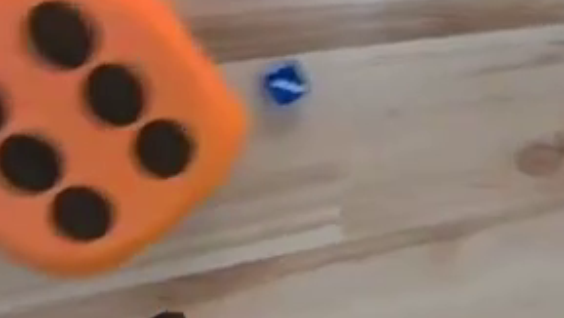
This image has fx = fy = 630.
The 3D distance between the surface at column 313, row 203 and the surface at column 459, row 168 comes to 0.076 m.
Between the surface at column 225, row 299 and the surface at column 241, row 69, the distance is 0.105 m.
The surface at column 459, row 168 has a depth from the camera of 0.306 m.
